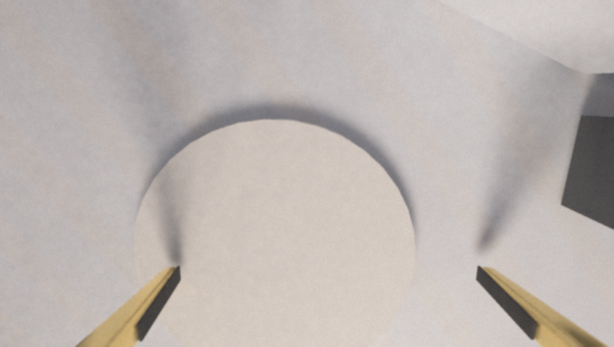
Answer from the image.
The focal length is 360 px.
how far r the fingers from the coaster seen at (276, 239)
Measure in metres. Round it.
0.02 m
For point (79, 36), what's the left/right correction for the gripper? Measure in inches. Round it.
Left: 3 in
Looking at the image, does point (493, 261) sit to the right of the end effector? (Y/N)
Y
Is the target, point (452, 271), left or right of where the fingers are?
Right
